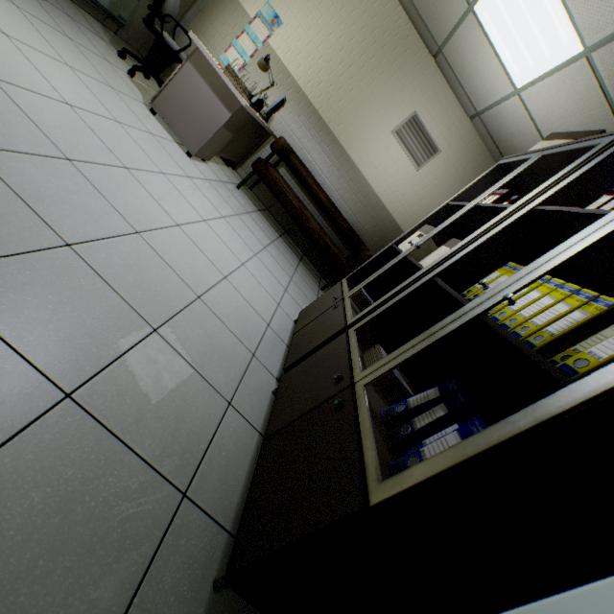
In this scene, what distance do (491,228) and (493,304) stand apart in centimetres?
74

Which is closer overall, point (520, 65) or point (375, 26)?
point (520, 65)

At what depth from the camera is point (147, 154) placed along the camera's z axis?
2580 millimetres

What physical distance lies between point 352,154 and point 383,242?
151 centimetres

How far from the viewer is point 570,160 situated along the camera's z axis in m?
1.81

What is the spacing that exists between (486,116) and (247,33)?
3.65 meters

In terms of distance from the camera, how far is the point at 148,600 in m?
0.81

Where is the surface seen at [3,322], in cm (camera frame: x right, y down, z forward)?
(-92, 5, 93)

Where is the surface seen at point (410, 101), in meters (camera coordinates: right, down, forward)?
(1.57, -3.13, 4.67)

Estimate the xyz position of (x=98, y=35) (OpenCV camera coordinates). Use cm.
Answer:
(-240, -311, 353)

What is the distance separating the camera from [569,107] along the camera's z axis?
3.01 metres

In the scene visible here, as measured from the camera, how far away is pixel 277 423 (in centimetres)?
144

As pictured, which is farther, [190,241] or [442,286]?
[190,241]

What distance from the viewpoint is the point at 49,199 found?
54.5 inches

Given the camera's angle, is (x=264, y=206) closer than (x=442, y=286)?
No

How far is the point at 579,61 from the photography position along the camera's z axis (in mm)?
2625

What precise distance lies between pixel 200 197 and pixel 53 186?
163 centimetres

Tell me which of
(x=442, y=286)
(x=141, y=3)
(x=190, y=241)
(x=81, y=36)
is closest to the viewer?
(x=442, y=286)

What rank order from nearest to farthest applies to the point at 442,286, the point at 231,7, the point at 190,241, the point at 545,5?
1. the point at 442,286
2. the point at 190,241
3. the point at 545,5
4. the point at 231,7

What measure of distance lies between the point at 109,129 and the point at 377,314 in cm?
241

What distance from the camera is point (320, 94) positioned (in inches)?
186

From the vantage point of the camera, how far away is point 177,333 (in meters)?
1.53

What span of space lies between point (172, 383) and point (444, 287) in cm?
130
